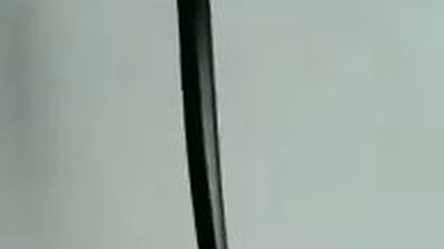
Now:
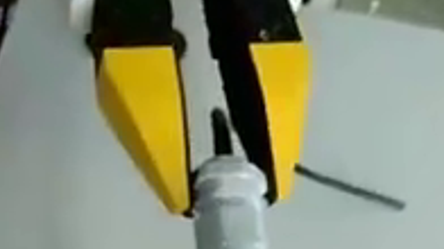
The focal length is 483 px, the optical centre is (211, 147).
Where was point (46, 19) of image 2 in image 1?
out of view
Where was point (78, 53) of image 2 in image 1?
out of view
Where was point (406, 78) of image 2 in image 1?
out of view
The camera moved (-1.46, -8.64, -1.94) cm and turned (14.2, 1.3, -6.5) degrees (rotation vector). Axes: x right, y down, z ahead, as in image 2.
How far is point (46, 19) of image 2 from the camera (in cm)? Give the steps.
Same point in image 1: out of view, so can't triangulate
Depth by eye ≈ 49.6 cm
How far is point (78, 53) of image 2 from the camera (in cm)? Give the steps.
Same point in image 1: out of view, so can't triangulate
Depth by eye ≈ 46.2 cm
